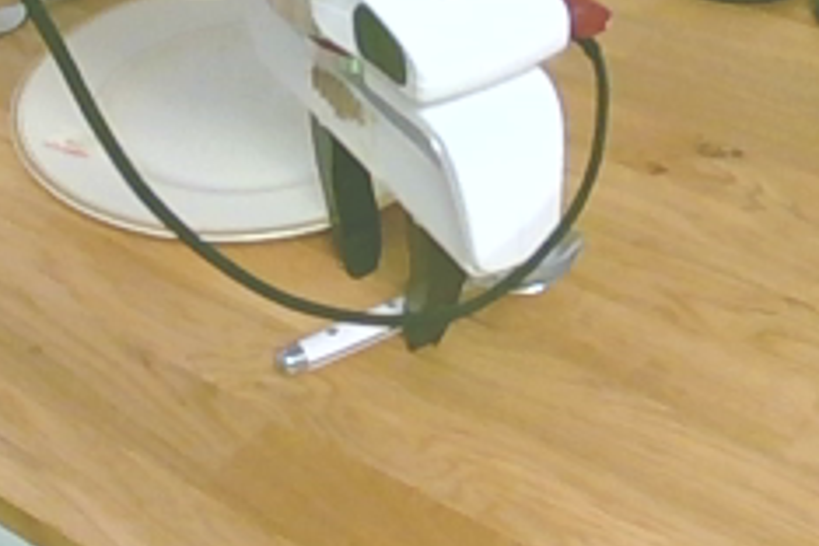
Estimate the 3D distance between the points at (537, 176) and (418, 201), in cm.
5.9
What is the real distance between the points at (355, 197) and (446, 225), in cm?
12.7
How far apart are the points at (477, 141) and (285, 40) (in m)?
0.156
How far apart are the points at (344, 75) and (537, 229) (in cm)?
10.8
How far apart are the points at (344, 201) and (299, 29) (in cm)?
9.3
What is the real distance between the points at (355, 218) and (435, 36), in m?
0.198
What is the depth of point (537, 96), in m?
0.495
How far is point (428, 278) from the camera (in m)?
0.584
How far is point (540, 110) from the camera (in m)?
0.495
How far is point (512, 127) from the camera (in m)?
0.491
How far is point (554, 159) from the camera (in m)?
0.505
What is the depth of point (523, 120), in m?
0.492
